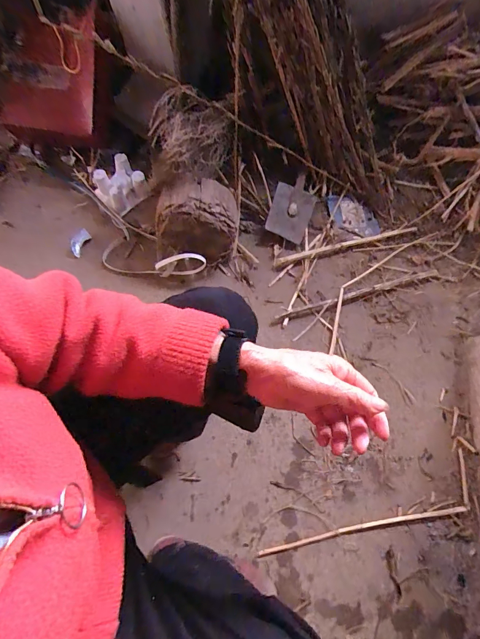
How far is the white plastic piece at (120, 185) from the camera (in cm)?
94.8
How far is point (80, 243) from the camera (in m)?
0.921
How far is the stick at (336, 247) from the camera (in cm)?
91.2
